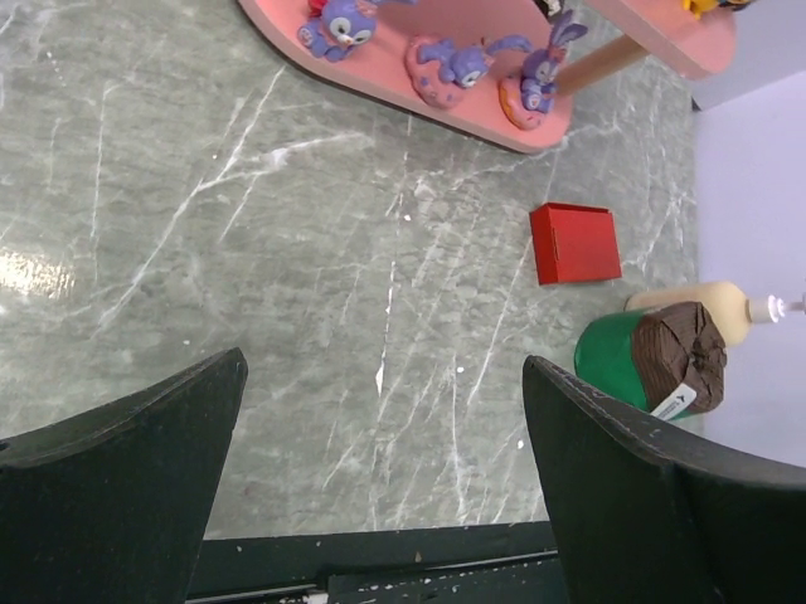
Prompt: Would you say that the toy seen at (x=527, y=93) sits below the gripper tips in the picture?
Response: No.

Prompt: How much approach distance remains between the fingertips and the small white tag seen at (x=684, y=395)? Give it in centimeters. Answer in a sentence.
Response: Projected onto the approach axis, the distance from the fingertips to the small white tag seen at (x=684, y=395) comes to 15.0 centimeters.

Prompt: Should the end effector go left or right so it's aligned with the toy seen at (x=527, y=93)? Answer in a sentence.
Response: Relative to the end effector, the toy seen at (x=527, y=93) falls on the right.

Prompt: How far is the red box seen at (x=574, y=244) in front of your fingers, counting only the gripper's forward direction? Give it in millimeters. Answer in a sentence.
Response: The approach depth from the fingertips to the red box seen at (x=574, y=244) is about 312 millimeters.

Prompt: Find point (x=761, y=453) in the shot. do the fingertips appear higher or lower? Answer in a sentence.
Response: In the shot, the fingertips appear higher than point (x=761, y=453).

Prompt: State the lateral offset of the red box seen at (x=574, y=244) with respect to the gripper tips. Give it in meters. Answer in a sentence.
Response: Laterally, the red box seen at (x=574, y=244) lies away from the gripper tips by 0.190 meters to the right.

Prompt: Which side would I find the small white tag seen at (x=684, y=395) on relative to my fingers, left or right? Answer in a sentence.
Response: To line up with the small white tag seen at (x=684, y=395), the gripper must shift right.

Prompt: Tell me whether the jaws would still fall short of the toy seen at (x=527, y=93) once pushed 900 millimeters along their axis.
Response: no

